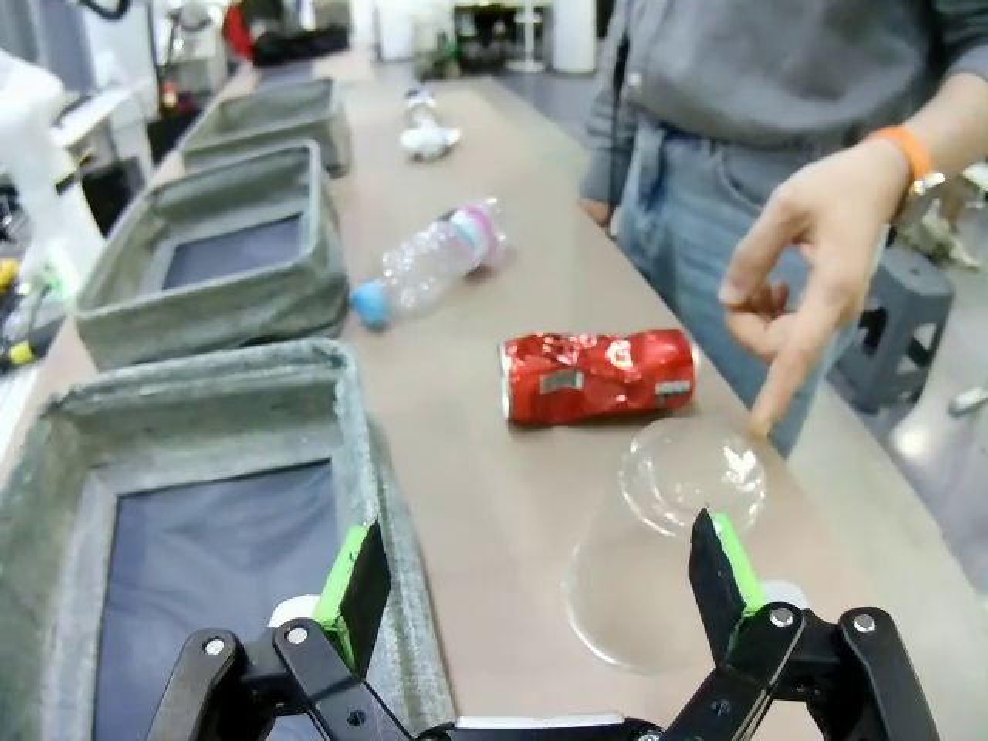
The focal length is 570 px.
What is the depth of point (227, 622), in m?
0.26
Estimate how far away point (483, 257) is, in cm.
48.8
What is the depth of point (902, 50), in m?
0.32
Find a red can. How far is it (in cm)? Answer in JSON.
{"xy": [598, 375], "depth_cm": 34.3}
